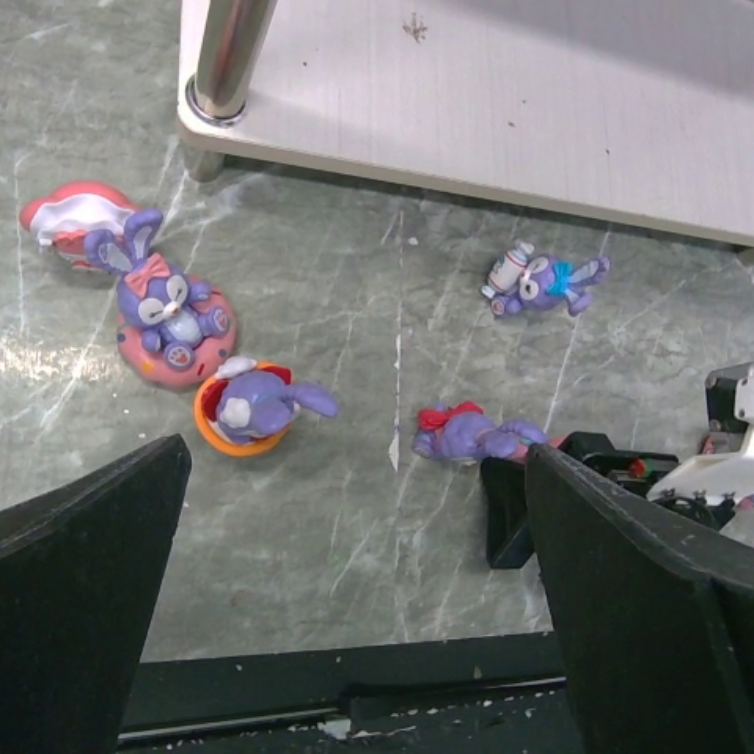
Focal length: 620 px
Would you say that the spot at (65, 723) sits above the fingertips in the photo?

No.

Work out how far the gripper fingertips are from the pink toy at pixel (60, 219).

About 211 millimetres from the pink toy at pixel (60, 219).

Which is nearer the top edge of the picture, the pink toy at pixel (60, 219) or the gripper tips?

The pink toy at pixel (60, 219) is nearer the top of the picture than the gripper tips.

